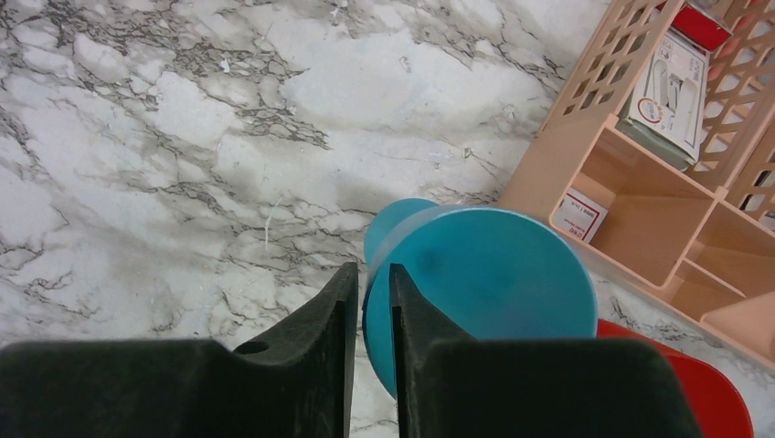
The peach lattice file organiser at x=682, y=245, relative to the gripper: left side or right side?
right
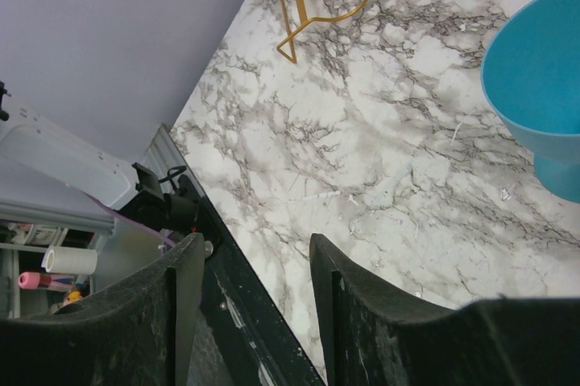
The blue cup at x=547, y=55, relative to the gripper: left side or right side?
right
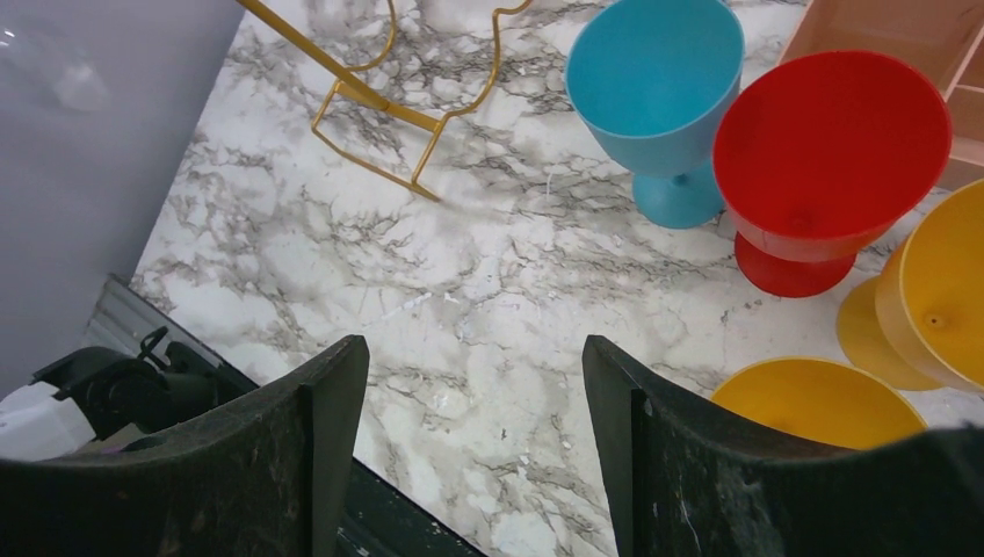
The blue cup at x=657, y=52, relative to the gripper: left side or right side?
right
